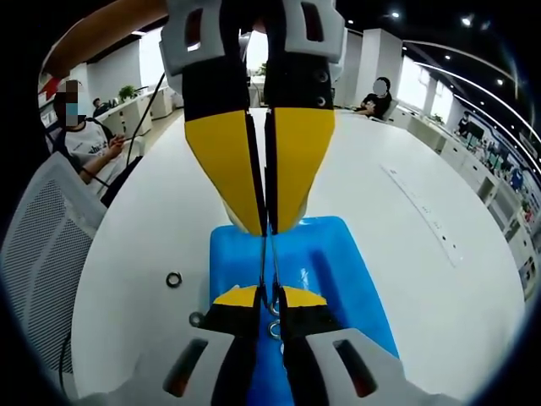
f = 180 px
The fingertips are 39 millimeters off the table.
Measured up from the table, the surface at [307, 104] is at 159 millimeters.
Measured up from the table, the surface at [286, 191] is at 130 millimeters.
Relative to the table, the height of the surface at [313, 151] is 145 millimeters.
